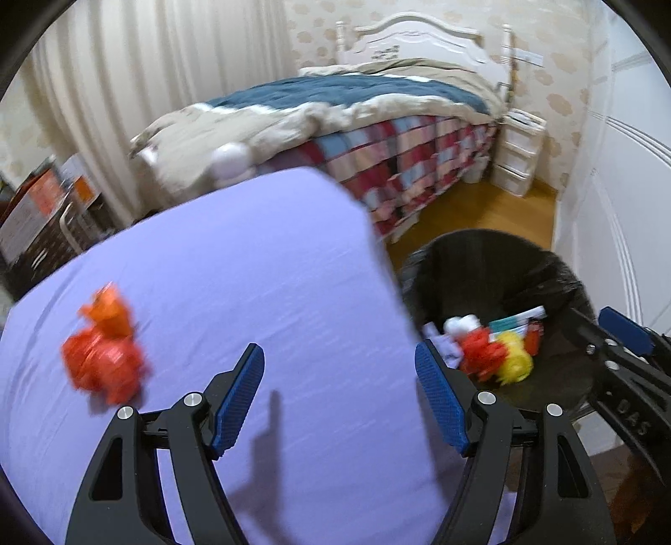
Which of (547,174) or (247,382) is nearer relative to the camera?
(247,382)

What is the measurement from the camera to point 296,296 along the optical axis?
0.17 metres

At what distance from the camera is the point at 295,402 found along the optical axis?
12.3 centimetres

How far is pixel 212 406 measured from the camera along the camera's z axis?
67 millimetres

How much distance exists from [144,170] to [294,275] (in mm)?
1926

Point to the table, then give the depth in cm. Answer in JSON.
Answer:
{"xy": [260, 268], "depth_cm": 19.1}

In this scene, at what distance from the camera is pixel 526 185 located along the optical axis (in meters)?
1.33

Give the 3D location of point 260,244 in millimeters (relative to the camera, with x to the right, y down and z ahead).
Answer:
(-66, -31, 210)

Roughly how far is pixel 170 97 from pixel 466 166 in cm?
196.9

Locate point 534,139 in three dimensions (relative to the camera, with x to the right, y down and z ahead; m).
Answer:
(1.221, -0.883, 1.061)

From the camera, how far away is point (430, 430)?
10.5 centimetres

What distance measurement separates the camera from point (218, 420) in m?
0.06

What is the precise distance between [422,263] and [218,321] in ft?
0.72

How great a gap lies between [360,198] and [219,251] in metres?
0.45

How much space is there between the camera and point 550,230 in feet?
3.75

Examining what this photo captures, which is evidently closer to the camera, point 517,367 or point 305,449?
point 305,449

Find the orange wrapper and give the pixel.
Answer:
(105, 348)

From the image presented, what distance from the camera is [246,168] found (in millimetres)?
316

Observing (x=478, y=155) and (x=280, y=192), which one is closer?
(x=280, y=192)
